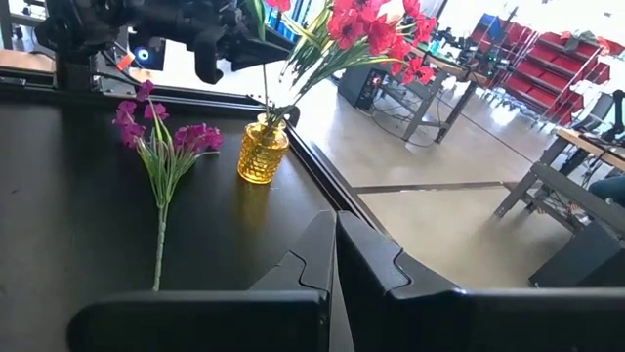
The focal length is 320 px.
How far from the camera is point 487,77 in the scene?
3.366 meters

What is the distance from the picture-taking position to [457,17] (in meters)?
3.738

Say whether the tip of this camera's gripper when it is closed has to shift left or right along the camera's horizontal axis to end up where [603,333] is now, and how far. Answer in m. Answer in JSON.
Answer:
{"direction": "right", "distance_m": 0.023}

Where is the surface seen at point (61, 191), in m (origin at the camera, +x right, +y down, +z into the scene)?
(-0.294, 0.021, 0.371)

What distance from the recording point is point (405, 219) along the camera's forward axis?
2.134 metres

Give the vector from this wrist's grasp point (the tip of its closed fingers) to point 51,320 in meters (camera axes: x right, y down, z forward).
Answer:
(-0.228, 0.105, 0.155)

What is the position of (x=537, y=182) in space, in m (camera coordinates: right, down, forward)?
(1.976, 0.074, 2.717)

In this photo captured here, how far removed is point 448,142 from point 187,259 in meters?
3.815

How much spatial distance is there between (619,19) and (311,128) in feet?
17.800

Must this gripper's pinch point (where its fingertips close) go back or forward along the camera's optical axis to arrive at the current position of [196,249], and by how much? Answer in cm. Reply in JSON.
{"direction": "forward", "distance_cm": 26.3}

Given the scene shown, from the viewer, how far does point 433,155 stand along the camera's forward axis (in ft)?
10.543

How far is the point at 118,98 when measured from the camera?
0.540 meters

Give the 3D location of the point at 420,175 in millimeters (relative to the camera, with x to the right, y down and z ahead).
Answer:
(966, 15, 2760)

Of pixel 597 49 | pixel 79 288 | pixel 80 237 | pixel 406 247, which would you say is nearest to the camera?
pixel 79 288

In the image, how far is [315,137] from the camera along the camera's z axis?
8.812ft

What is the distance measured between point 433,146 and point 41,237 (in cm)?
354.2

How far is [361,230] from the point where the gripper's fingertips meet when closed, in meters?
0.021

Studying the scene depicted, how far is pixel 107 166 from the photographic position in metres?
0.430

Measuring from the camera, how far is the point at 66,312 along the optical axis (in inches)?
10.73

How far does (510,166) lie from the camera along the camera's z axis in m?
3.771

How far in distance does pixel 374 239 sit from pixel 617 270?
2.230 metres

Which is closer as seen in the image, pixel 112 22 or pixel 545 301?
pixel 545 301

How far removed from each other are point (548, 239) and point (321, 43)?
10.060 ft

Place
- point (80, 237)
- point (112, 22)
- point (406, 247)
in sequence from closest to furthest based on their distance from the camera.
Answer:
point (80, 237), point (112, 22), point (406, 247)

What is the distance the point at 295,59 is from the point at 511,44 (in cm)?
644.3

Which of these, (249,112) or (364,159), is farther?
(364,159)

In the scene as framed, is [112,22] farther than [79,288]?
Yes
